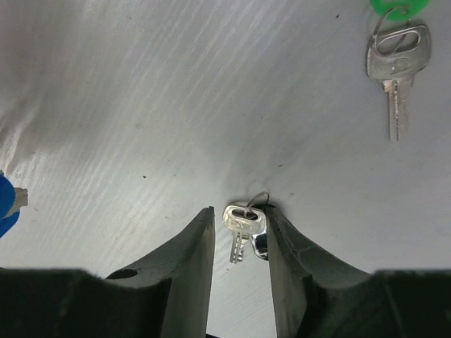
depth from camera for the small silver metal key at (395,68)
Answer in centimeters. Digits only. 12.8
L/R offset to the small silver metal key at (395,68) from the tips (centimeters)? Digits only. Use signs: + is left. -6.4
